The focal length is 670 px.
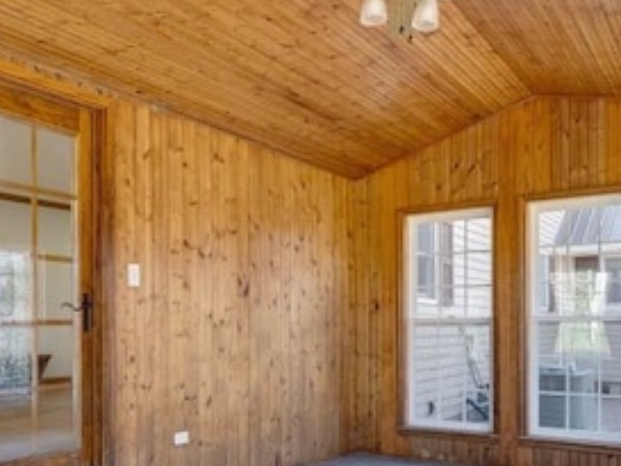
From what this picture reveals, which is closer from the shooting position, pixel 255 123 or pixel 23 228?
pixel 23 228

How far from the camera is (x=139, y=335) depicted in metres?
4.26

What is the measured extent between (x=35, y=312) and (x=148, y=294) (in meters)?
0.76

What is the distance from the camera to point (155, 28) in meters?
3.68

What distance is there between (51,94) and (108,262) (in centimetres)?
102

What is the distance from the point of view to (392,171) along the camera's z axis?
628 centimetres

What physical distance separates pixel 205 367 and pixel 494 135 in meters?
3.07

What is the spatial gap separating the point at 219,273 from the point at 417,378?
2225 mm

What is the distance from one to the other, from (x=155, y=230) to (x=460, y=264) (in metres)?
2.87

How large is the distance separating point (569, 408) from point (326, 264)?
239 cm

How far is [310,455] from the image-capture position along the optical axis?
18.4 ft

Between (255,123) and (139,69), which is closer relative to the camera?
(139,69)

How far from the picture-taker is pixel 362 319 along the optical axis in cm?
628

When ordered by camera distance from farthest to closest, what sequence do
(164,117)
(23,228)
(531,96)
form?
(531,96) → (164,117) → (23,228)

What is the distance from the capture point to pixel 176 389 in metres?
4.47

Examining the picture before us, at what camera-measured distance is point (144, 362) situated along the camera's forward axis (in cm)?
427

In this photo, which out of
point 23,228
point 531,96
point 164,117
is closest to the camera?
point 23,228

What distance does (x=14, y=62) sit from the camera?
376cm

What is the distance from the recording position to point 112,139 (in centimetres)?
425

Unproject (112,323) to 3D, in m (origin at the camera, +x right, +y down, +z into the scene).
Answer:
(-1.23, 0.58, 4.10)

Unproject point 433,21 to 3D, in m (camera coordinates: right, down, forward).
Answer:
(0.48, -0.80, 2.74)

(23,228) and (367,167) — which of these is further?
(367,167)

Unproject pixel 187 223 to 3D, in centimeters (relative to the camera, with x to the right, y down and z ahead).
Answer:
(-86, -4, 471)
